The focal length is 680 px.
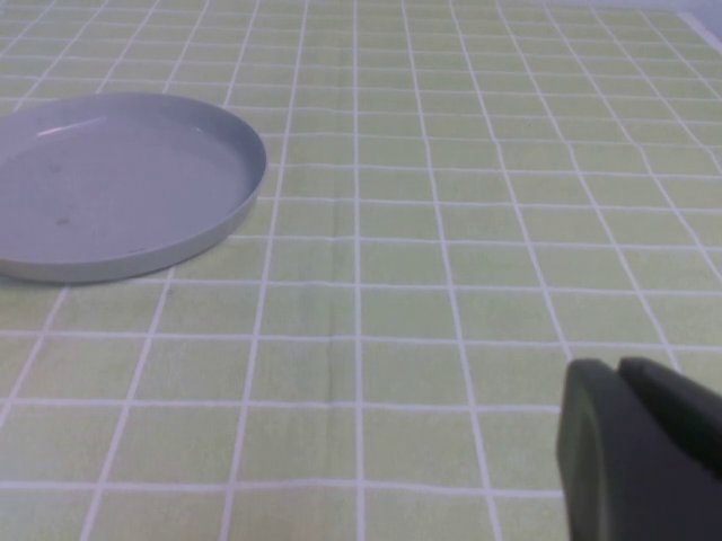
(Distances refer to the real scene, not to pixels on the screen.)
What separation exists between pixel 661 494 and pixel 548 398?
0.232 metres

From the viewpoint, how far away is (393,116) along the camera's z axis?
1.666 feet

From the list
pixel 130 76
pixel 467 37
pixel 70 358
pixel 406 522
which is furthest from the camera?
pixel 467 37

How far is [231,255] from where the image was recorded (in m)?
0.371

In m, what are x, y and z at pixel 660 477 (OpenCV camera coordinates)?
(0.035, 0.022, 0.079)

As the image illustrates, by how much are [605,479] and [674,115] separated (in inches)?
20.33

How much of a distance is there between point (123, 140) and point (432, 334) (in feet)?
0.857

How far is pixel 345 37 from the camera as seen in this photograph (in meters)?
0.628

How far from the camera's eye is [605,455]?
8.4cm

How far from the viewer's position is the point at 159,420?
28.3 cm

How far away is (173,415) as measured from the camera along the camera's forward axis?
0.937ft

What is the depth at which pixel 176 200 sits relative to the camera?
407 millimetres

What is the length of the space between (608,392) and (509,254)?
0.285m

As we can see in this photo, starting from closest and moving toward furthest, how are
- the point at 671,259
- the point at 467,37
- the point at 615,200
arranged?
1. the point at 671,259
2. the point at 615,200
3. the point at 467,37

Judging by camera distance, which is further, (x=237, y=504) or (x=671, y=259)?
(x=671, y=259)

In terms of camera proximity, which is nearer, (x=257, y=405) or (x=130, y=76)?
(x=257, y=405)

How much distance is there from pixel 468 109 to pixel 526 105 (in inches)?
1.84

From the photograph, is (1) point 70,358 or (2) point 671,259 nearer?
(1) point 70,358

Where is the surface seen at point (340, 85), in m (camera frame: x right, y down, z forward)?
(-0.015, -0.160, 0.547)

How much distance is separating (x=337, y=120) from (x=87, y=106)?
0.564 ft

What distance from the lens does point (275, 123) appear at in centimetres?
49.4

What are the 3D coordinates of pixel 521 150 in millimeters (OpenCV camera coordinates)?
(113, -93, 475)

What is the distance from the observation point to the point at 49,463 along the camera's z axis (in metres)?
0.266
